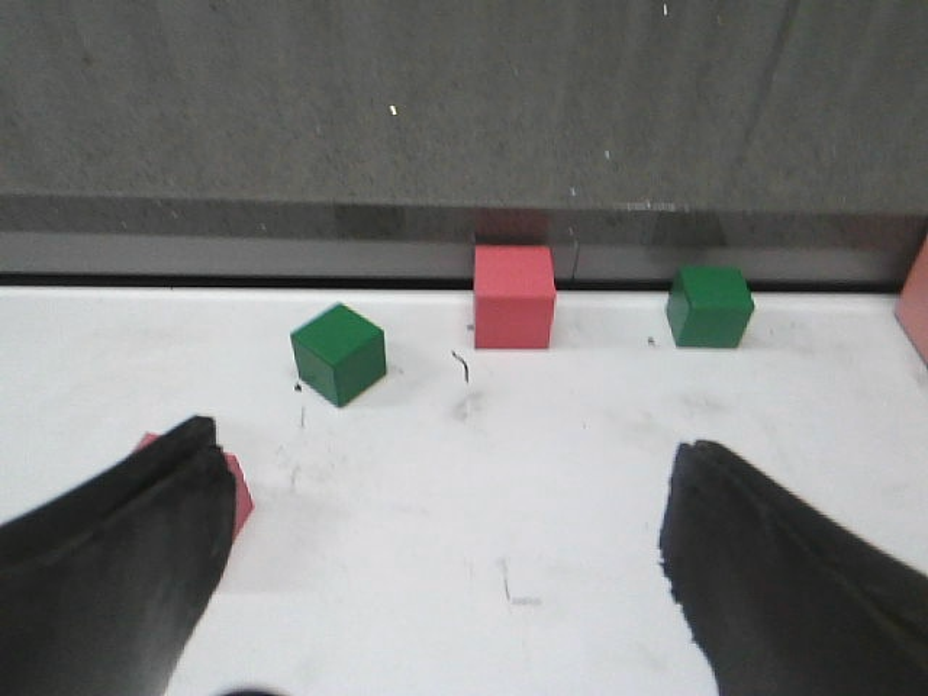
- How wide is the green cube seen at (340,354) where the fingers would close on it, in cm?
- 6.8 cm wide.
- Teleop here, how wide is the pink cube seen at (514,276) so I can set the jaws, in cm?
- 5.8 cm
- Find the depth of the green cube seen at (340,354). [cm]
- It's 49.2 cm away.
- Let me know the depth of the pink cube seen at (514,276). [cm]
- 53.7 cm from the camera.
